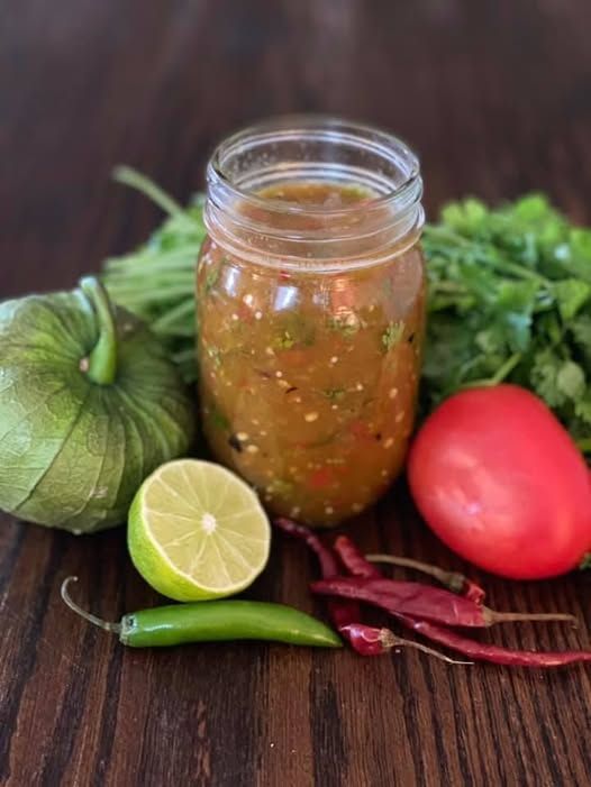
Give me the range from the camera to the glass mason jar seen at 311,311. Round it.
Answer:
~44cm.
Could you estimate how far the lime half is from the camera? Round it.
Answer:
~45cm.
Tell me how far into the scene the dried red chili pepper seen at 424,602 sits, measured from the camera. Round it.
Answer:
~45cm.
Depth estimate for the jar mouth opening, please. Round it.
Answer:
~49cm.
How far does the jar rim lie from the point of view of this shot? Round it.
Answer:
~49cm.
